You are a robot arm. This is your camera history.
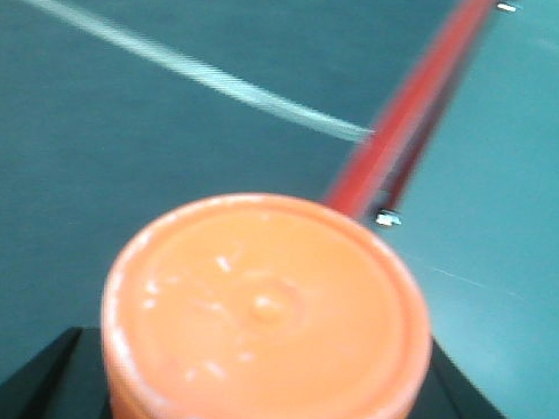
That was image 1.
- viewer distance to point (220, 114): 60 cm
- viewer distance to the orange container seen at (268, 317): 9 cm
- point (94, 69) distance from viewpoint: 63 cm
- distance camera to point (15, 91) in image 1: 59 cm
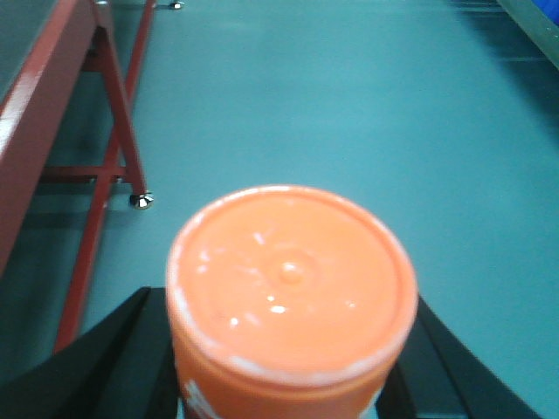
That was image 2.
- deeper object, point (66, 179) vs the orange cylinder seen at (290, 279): Point (66, 179)
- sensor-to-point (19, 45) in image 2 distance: 68 cm
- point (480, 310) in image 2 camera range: 130 cm
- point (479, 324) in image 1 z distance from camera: 170 cm
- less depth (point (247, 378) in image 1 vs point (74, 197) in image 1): Point (247, 378) in image 1
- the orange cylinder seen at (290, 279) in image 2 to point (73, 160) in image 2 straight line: 158 cm
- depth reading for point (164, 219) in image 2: 139 cm
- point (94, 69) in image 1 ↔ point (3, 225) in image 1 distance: 25 cm
